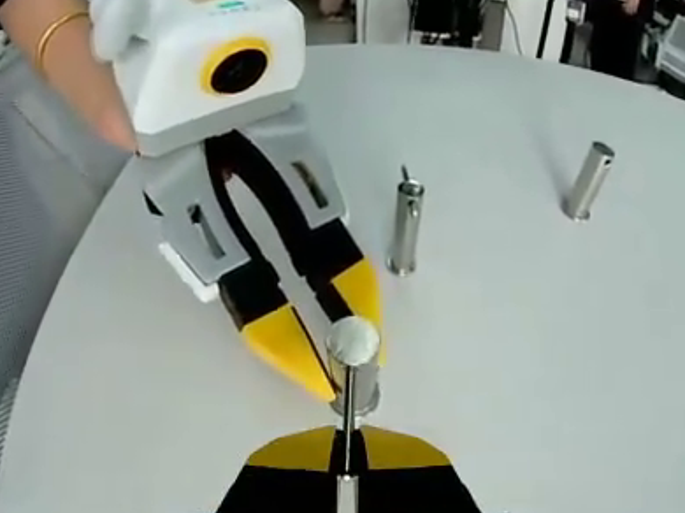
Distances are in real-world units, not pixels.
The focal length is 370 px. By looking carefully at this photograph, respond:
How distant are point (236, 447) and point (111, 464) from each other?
0.075m

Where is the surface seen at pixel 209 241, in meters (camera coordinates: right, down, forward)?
(-0.052, -0.006, 0.141)

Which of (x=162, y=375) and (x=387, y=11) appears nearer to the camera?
(x=162, y=375)

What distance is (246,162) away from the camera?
0.556ft

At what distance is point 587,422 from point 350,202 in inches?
8.48

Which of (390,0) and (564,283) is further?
(390,0)

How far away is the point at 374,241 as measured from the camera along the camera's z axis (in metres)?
0.245

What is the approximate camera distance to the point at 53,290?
26.6 cm

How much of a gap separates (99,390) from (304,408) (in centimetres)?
12.6

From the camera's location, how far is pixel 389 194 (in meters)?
0.276

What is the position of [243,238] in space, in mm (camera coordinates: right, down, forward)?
(-40, -8, 149)

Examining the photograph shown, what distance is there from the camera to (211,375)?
0.187m

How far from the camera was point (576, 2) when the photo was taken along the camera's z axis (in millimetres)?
1369

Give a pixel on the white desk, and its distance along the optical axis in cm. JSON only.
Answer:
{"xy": [533, 359], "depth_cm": 18.6}

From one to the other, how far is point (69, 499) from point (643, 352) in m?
0.361

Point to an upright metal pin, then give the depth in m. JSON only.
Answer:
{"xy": [353, 345], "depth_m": 0.128}

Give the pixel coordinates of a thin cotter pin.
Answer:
(346, 403)

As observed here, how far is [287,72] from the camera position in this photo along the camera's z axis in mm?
135

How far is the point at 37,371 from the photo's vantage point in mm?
181

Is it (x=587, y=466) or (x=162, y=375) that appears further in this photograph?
(x=162, y=375)
